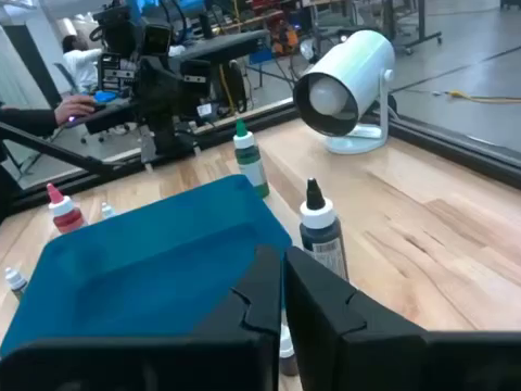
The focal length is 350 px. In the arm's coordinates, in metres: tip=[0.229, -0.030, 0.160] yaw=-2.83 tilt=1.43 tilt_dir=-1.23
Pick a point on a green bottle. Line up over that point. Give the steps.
Green bottle: at (249, 159)
Where the gripper would land: below the image
Offset right in the image ≈ -0.032 m
Offset up in the image ≈ 0.364 m
Image right, in the arm's axes = (cos(yaw), sin(yaw)) = (cos(-2.83), sin(-2.83)) = (-0.952, -0.307)
Image up, in the arm's axes = (-sin(yaw), cos(yaw)) = (0.307, -0.952)
Move = offset right × image right + offset up × image up = -0.032 × (-0.952, -0.307) + 0.364 × (0.307, -0.952) = (0.142, -0.337) m
Goal = tip + move = (0.229, -0.030) + (0.142, -0.337) = (0.371, -0.367) m
Distance to move = √(0.142² + (-0.337)²) = 0.366 m
Lined up before moving (within 0.02 m)? 0.366 ≥ 0.02, so no
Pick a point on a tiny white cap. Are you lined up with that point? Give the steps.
Tiny white cap: at (14, 278)
Where the gripper would land: below the image
Offset right in the image ≈ -0.334 m
Offset up in the image ≈ 0.239 m
Image right, in the arm's axes = (cos(yaw), sin(yaw)) = (cos(-2.83), sin(-2.83)) = (-0.952, -0.307)
Image up, in the arm's axes = (-sin(yaw), cos(yaw)) = (0.307, -0.952)
Move = offset right × image right + offset up × image up = -0.334 × (-0.952, -0.307) + 0.239 × (0.307, -0.952) = (0.391, -0.125) m
Goal = tip + move = (0.229, -0.030) + (0.391, -0.125) = (0.620, -0.155) m
Distance to move = √(0.391² + (-0.125)²) = 0.410 m
Lined up (within 0.02 m)? 0.410 ≥ 0.02, so no
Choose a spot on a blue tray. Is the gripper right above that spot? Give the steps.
Blue tray: at (138, 273)
Where the gripper would land: below the image
Offset right in the image ≈ -0.187 m
Offset up in the image ≈ 0.250 m
Image right, in the arm's axes = (cos(yaw), sin(yaw)) = (cos(-2.83), sin(-2.83)) = (-0.952, -0.307)
Image up, in the arm's axes = (-sin(yaw), cos(yaw)) = (0.307, -0.952)
Move = offset right × image right + offset up × image up = -0.187 × (-0.952, -0.307) + 0.250 × (0.307, -0.952) = (0.255, -0.181) m
Goal = tip + move = (0.229, -0.030) + (0.255, -0.181) = (0.484, -0.211) m
Distance to move = √(0.255² + (-0.181)²) = 0.313 m
Lined up (within 0.02 m)? 0.313 ≥ 0.02, so no
